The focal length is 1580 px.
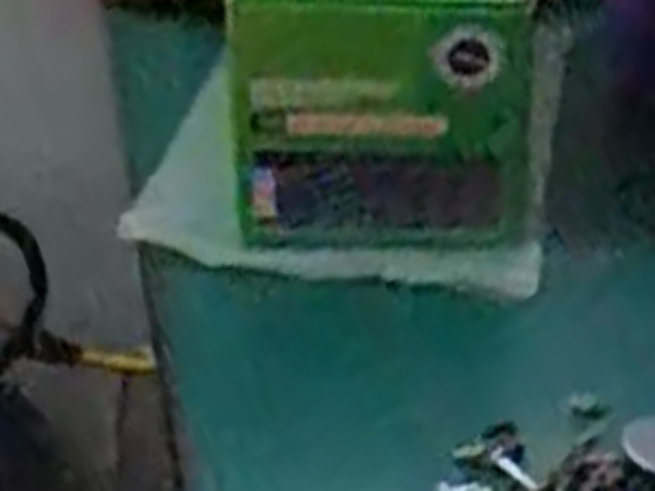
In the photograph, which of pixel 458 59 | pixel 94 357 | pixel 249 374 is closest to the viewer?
pixel 458 59

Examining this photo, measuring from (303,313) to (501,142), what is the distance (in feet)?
0.303

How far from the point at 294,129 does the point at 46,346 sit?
404 millimetres

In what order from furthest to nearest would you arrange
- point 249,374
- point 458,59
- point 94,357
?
point 94,357, point 249,374, point 458,59

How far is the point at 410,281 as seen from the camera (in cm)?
54.3

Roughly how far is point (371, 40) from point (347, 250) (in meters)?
0.076

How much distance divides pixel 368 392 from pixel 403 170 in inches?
3.25

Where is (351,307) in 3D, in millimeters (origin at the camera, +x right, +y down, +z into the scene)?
(8, 22, 554)

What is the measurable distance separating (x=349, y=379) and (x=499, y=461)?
110 mm

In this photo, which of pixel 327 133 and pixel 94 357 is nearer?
pixel 327 133

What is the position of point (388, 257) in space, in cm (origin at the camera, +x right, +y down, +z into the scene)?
(2.1, 0.4, 55.2)

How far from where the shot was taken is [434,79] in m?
0.525

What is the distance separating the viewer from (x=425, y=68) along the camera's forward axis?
0.524 meters

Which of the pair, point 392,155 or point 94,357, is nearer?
point 392,155

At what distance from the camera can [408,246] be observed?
1.812 feet

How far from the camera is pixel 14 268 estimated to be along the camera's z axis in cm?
82.0

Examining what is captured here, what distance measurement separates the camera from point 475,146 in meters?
0.539

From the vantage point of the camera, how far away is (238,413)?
577 mm

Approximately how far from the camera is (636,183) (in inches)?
23.40

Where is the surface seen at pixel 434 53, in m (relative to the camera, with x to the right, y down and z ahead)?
(0.035, -0.063, 0.517)

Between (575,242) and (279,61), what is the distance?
0.432ft

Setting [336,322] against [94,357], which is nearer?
[336,322]

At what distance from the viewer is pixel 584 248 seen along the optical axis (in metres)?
0.574
